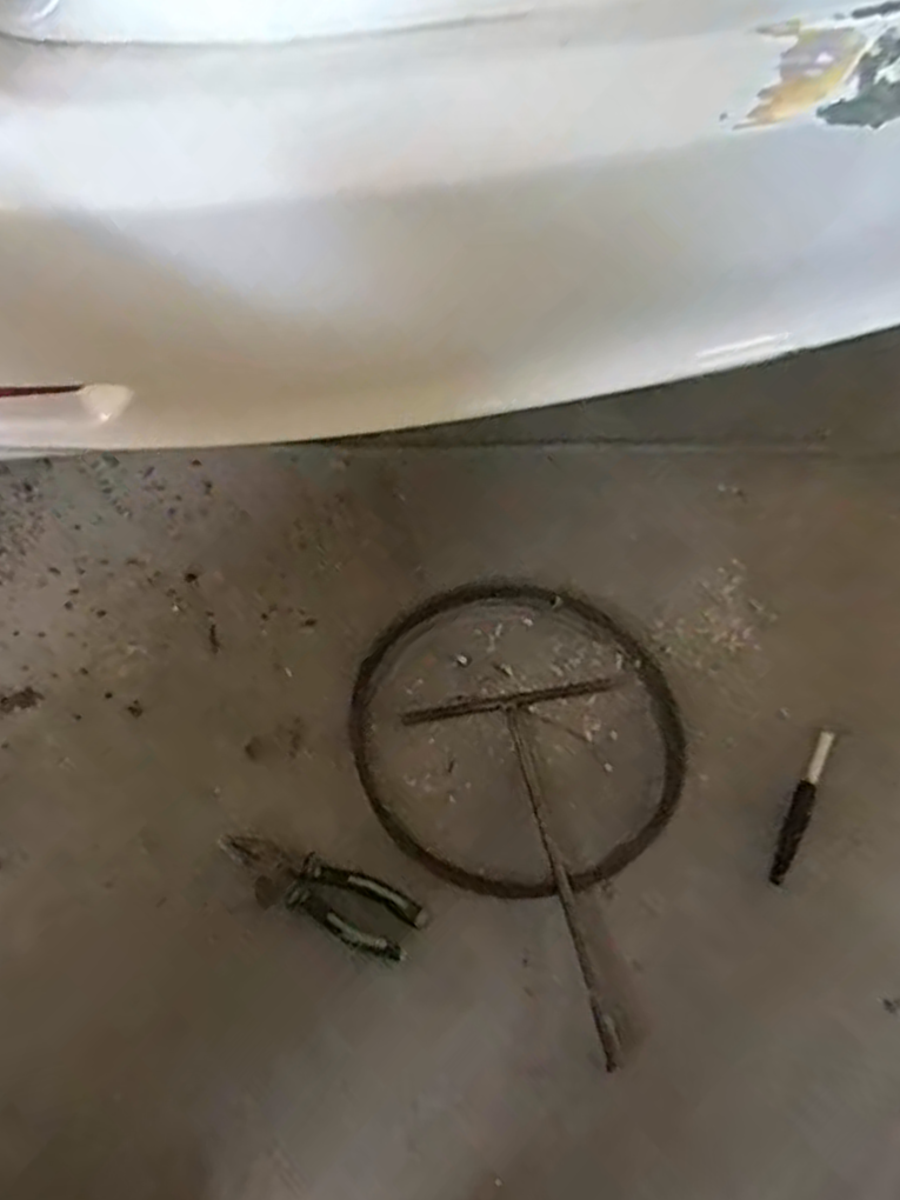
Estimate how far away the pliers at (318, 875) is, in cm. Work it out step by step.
Edge pixels: (227, 835), (418, 929)
Physical size across the line of sight ≈ 17.0 cm
Size in pixels = sqrt((418 - 227)^2 + (929 - 835)^2) = 213 px
Focal length ≈ 890 px
Distance from the camera = focal length * physical size / size in pixels = 890 * 17.0 / 213 = 71.0 cm
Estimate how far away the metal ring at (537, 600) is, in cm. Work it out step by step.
Edge pixels: (348, 740), (686, 740)
Physical size across the line of sight ≈ 30.6 cm
Size in pixels = 686 - 348 = 338 px
Distance from the camera = focal length * physical size / size in pixels = 890 * 30.6 / 338 = 80.6 cm
